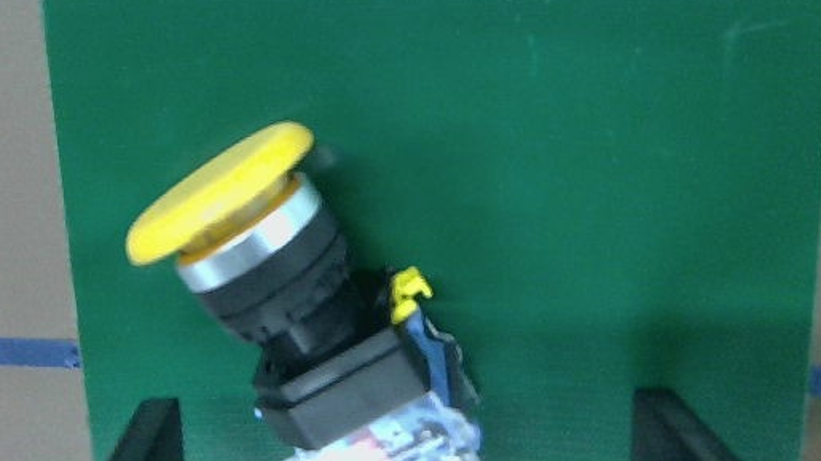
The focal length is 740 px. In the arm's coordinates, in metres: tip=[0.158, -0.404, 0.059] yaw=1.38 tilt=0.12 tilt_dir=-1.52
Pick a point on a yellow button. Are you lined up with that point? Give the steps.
Yellow button: at (246, 174)
Spot straight below the gripper: (402, 410)
Offset right in the image ≈ -0.025 m
Offset up in the image ≈ 0.057 m
Image right, in the arm's axes = (cos(yaw), sin(yaw)) = (cos(1.38), sin(1.38)) = (0.190, 0.982)
Image up, in the arm's axes = (-sin(yaw), cos(yaw)) = (-0.982, 0.190)
Move = offset right · image right + offset up · image up = -0.025 · (0.190, 0.982) + 0.057 · (-0.982, 0.190) = (-0.061, -0.014) m
Goal = tip + move = (0.158, -0.404) + (-0.061, -0.014) = (0.097, -0.418) m
Distance to move = √((-0.061)² + (-0.014)²) = 0.063 m
Lined up (within 0.02 m)? 0.063 ≥ 0.02, so no
